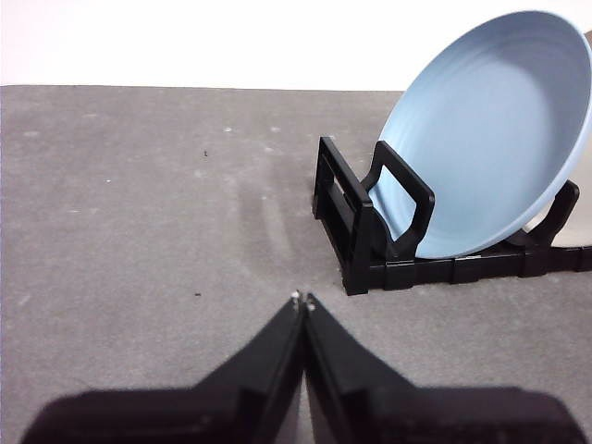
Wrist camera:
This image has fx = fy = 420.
> Okay, point 88,292 versus point 72,59: which one's closer to the camera?
point 88,292
> What's the camera depth reading for the rack at 370,223? [centimetres]
28 cm
> Is point 475,55 nearer to the camera than point 47,321, or the other way round?
point 47,321
> whats closer to the camera point 170,304 or point 344,213
point 170,304
> How far is point 463,192 from where the picture was taken? [centimetres]
34 cm
> Measure the rack at 370,223 to point 344,213, straight line. [centimetres]
5 cm
